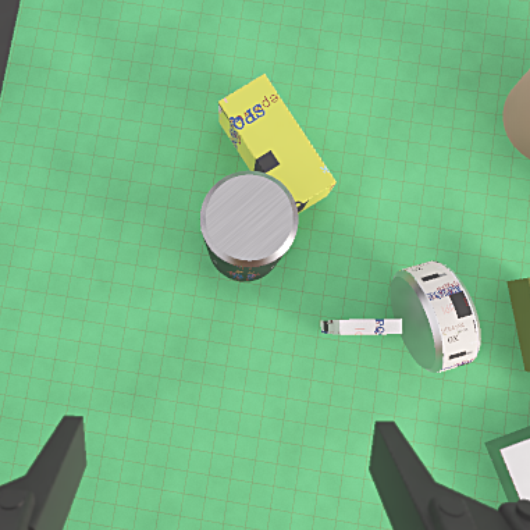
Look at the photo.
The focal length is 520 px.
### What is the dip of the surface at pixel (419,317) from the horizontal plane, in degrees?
90 degrees

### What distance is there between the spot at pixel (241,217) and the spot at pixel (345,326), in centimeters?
11 cm

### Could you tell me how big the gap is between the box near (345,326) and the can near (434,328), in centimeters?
2 cm

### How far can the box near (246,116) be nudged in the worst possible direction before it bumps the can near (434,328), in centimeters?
9 cm

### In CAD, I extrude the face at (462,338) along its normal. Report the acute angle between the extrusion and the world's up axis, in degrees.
25 degrees

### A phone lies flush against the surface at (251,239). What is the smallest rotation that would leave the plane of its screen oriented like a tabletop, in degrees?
0 degrees

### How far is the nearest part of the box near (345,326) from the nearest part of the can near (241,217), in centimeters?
6 cm

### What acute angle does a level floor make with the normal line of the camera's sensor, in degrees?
82 degrees

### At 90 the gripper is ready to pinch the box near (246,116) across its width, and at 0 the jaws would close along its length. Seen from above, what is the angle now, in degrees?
57 degrees

